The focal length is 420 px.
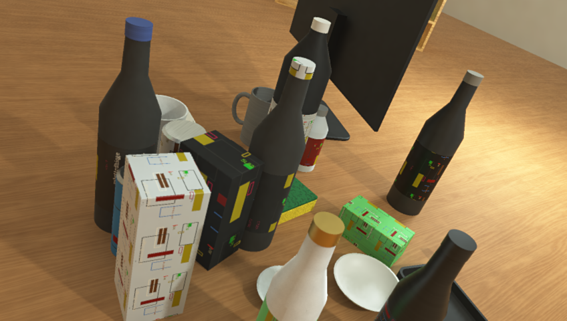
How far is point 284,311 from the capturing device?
409mm

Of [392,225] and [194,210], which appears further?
[392,225]

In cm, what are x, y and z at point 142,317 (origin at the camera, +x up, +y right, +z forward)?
(-18.7, -16.8, 49.2)

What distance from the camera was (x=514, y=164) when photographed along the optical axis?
1.24m

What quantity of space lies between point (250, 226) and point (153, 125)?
0.673ft

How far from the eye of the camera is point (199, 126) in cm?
69.8

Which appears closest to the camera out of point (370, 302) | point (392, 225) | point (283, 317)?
point (283, 317)

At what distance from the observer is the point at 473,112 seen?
1540 millimetres

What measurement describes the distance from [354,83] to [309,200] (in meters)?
0.30

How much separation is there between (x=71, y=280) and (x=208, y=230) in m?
0.18

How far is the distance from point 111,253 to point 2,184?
20.9 centimetres

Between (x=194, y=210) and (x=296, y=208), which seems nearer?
(x=194, y=210)

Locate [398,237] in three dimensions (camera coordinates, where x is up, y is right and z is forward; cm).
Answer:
(-12.7, 19.0, 68.8)

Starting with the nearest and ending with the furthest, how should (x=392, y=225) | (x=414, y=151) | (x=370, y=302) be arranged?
1. (x=370, y=302)
2. (x=392, y=225)
3. (x=414, y=151)

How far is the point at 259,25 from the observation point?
5.607 ft

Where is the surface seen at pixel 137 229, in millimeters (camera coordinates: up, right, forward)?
(-68, -143, 406)

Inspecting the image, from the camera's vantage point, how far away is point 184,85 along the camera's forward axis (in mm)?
1061

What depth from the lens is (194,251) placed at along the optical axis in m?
0.46

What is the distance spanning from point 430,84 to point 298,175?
41.87 inches

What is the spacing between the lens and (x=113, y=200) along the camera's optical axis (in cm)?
56.6

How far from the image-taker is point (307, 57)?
0.70m

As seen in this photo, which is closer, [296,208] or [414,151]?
[296,208]

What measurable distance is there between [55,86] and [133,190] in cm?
61.1
